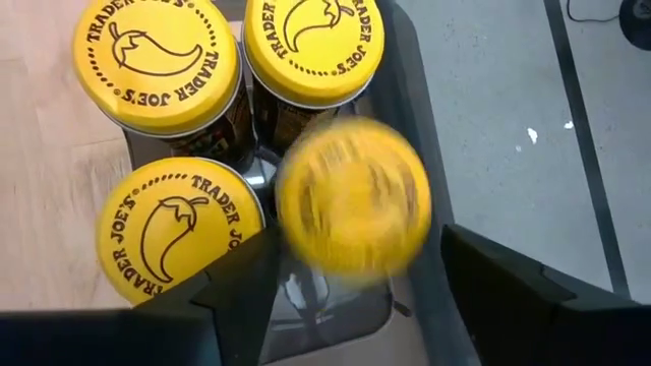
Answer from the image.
(1) If the yellow lid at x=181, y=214 were slid sideways to the farther side edge of the photo, which edge would it reach, left or right?
Solution: Right
(2) From which side of the photo should a sideways-moving cover start so that the yellow-lidded jar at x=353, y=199 stays visible longer than the yellow lid, right or left?
Solution: Left
